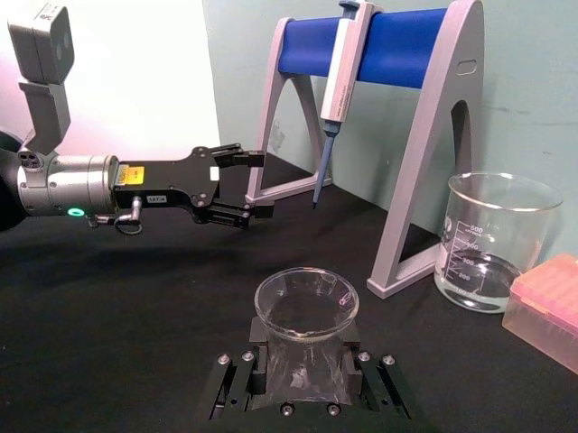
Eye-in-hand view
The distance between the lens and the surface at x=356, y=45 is 36.2 cm.
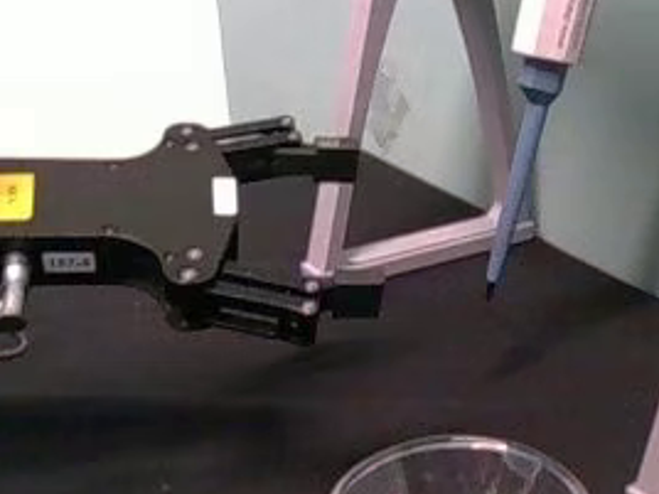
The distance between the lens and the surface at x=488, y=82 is 60.7 cm.
